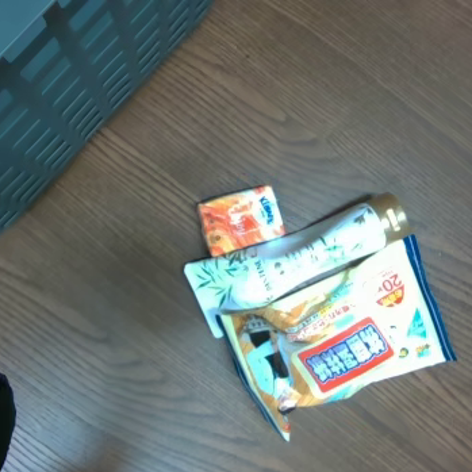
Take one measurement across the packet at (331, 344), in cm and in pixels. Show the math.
Actual span ~ 20.3 cm
Opposite edges: (244, 382), (434, 301)
Span in pixels = sqrt((434 - 244)**2 + (382 - 301)**2) = 207 px
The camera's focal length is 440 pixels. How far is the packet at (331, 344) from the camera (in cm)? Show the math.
Depth = focal length * actual span / span in pixels = 440 * 20.3 / 207 = 43.1 cm
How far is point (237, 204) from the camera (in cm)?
41.7
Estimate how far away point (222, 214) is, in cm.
41.6
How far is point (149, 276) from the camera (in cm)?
43.6
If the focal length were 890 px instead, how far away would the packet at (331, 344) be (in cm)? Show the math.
Depth = focal length * actual span / span in pixels = 890 * 20.3 / 207 = 87.3 cm
